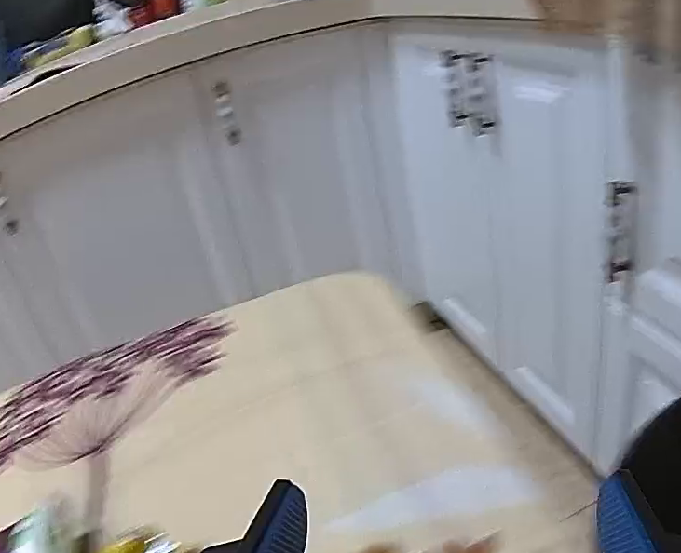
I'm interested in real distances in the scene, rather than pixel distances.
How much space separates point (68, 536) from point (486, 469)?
0.176 meters

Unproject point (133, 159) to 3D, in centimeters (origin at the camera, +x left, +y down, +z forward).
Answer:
(38.0, -21.6, 97.9)

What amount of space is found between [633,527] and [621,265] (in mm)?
567

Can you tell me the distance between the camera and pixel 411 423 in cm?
23.6

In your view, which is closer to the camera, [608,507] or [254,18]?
[608,507]

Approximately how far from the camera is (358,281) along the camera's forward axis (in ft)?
1.160

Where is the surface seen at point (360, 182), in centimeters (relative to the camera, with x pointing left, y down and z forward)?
(-3.8, -19.0, 114.3)

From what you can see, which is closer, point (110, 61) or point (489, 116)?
point (489, 116)

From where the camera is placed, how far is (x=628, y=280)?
0.593 meters

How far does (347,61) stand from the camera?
1026mm

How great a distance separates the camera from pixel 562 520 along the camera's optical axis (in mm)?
176

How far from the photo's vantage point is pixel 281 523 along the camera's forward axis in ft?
0.325

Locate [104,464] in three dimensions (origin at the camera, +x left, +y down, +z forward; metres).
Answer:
(0.122, 0.089, 0.260)

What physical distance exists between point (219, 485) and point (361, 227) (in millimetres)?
982

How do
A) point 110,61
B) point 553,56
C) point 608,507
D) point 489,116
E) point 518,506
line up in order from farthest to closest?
point 110,61
point 489,116
point 553,56
point 518,506
point 608,507

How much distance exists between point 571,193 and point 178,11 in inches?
49.38

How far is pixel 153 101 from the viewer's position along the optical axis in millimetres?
946

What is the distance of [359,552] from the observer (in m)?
0.185

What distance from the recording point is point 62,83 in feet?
2.823

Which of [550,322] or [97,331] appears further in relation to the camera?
[97,331]

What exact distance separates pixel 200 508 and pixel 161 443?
5.2cm

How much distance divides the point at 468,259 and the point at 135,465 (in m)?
0.836

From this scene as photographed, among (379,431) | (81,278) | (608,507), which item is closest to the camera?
(608,507)
